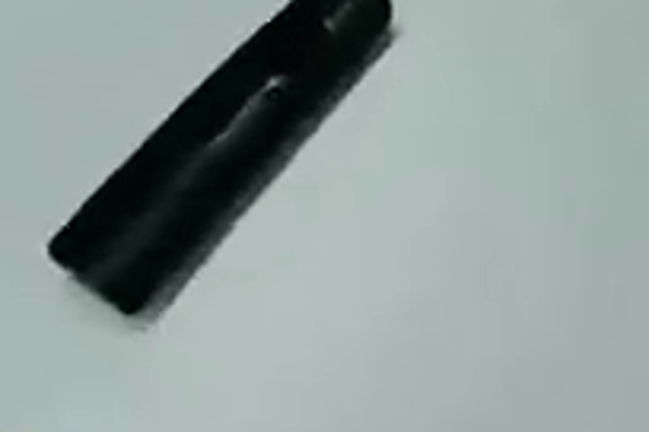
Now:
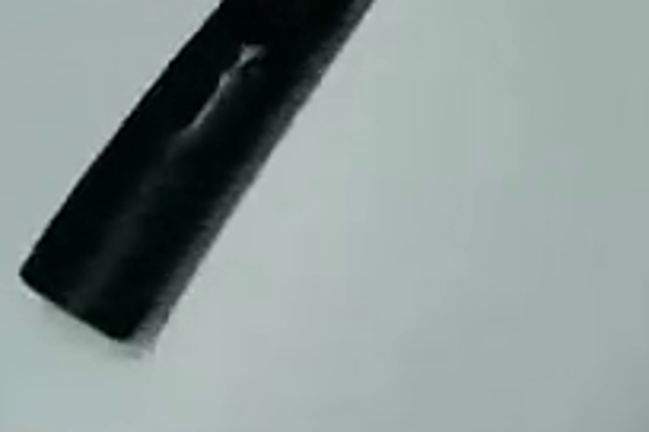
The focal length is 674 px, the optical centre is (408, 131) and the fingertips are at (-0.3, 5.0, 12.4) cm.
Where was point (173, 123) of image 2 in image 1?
[200, 136]
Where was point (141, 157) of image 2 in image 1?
[168, 162]
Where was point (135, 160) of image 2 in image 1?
[162, 164]
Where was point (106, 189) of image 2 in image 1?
[134, 186]
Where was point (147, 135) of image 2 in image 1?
[176, 144]
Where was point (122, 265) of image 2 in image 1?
[143, 252]
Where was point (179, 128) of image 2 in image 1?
[205, 140]
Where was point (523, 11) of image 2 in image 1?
[528, 62]
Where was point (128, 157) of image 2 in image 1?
[157, 161]
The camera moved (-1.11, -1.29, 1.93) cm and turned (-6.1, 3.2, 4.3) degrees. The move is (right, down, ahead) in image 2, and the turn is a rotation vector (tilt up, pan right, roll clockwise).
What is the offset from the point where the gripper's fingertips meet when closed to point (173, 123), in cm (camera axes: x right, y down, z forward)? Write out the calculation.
Match in image 1: (200, 136)
Lens distortion: small
Without the rotation = (200, 136) rotated by (6.1, -3.2, -4.3) degrees = (155, 81)
Disparity in y = 81 − 123 = -42 px
Pixels from centre = 81 − 131 = -50 px
Depth = (focal length × move down − pixels from centre × move ahead) ÷ disparity = (674 × (-1.29) − (-50) × 1.93) ÷ (-42) = (-869.46 − (-96.5)) ÷ (-42) = -772.96 ÷ (-42) = 18.4 cm
Right of the camera ≈ -6.7 cm
Down from the camera ≈ -0.2 cm
From the fingertips = (right, down, depth) − fingertips = (-6.7, -0.2, 18.4) − (-0.3, 5.0, 12.4) = (-6.4, -5.2, 6.0) cm
Between the fingers? no
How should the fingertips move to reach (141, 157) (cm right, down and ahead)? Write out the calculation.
Match in image 1: (168, 162)
Lens distortion: large, but it has little effect on this depth
Without the rotation = (168, 162) rotated by (6.1, -3.2, -4.3) degrees = (125, 110)
Disparity in y = 110 − 157 = -47 px
Pixels from centre = 110 − 131 = -21 px
Depth = (focal length × move down − pixels from centre × move ahead) ÷ disparity = (674 × (-1.29) − (-21) × 1.93) ÷ (-47) = (-869.46 − (-40.53)) ÷ (-47) = -828.93 ÷ (-47) = 17.6 cm
Right of the camera ≈ -7.4 cm
Down from the camera ≈ 0.7 cm
From the fingertips = (right, down, depth) − fingertips = (-7.4, 0.7, 17.6) − (-0.3, 5.0, 12.4) = (-7.1, -4.3, 5.2) cm
Between the fingers? no
